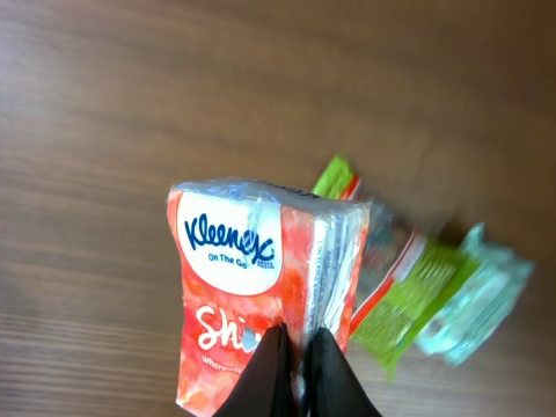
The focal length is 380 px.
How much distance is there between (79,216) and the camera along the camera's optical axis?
0.327 metres

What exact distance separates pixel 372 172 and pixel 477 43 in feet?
0.498

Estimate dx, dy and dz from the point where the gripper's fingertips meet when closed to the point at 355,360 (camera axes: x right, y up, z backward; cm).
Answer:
(7.4, -12.1, -28.5)

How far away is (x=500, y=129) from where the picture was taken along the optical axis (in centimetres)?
34.8

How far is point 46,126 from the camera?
0.312 meters

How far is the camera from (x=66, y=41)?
0.302m

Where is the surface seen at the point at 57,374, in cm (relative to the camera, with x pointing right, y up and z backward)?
(-20.0, -15.1, -35.2)

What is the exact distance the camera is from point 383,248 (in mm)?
333

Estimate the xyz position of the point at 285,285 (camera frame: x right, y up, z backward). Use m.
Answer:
(0.002, -0.018, -0.089)

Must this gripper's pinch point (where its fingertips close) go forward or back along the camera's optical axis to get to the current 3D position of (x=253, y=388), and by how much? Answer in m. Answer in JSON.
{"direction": "back", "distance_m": 0.031}

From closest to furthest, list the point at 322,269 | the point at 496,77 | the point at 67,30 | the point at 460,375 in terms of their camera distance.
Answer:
the point at 322,269, the point at 67,30, the point at 496,77, the point at 460,375

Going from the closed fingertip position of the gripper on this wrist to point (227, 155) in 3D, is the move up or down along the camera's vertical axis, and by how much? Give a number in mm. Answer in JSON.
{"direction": "up", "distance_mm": 80}

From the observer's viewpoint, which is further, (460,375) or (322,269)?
(460,375)

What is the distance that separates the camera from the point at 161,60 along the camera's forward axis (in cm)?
31.0

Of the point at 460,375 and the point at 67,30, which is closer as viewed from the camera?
the point at 67,30

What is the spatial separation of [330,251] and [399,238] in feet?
0.865

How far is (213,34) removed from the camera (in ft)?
1.016

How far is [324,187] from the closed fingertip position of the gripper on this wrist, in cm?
25.2

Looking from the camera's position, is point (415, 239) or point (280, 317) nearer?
point (280, 317)

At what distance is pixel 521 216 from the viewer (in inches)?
14.46

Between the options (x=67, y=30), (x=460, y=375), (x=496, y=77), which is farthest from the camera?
(x=460, y=375)

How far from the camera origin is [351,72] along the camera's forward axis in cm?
32.5

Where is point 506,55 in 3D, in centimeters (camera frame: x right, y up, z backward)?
(21.4, 14.3, -33.5)

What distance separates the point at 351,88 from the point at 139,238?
228 millimetres

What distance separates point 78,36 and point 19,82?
2.32 inches

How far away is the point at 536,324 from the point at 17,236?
20.37 inches

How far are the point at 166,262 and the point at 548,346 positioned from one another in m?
0.420
